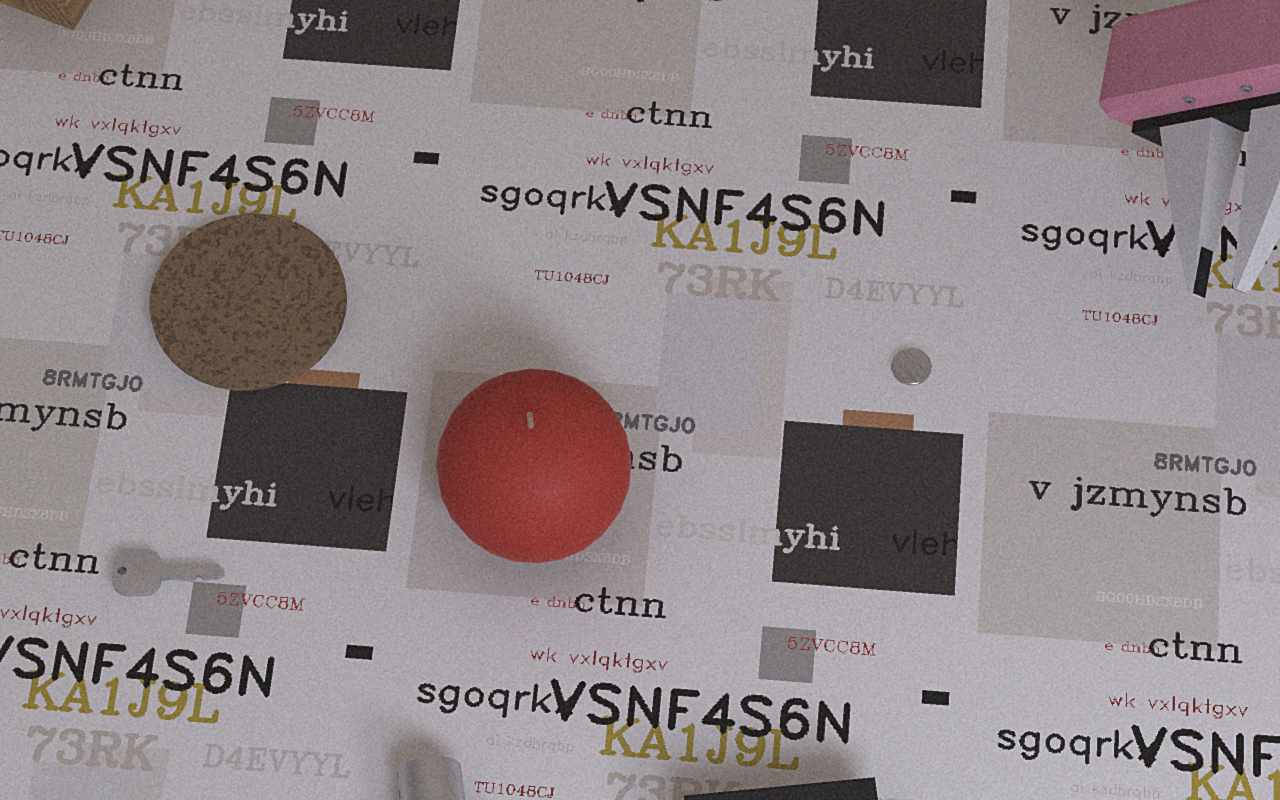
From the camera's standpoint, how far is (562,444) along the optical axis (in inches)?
58.50

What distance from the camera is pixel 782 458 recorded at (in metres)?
1.565

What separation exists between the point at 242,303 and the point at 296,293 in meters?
0.025

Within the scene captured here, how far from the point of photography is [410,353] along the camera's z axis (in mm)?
1591

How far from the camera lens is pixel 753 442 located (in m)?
1.569

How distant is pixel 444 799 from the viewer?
57.79 inches

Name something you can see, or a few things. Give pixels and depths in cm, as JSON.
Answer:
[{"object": "key", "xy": [154, 571], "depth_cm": 154.0}]

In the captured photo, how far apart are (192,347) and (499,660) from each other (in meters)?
0.205

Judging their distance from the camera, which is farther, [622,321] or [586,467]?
[622,321]

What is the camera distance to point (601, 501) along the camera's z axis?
149.6 centimetres

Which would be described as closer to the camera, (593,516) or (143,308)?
(593,516)

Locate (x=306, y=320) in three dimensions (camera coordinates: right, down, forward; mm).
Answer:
(-149, -36, 1594)

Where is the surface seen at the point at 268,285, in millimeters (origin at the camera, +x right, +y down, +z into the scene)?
(-167, -52, 1603)

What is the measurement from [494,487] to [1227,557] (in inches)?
12.67

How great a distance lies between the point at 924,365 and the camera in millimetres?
1583

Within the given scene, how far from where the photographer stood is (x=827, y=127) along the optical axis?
5.387 ft

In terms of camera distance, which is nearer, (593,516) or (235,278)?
(593,516)

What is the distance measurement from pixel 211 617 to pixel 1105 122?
470 millimetres
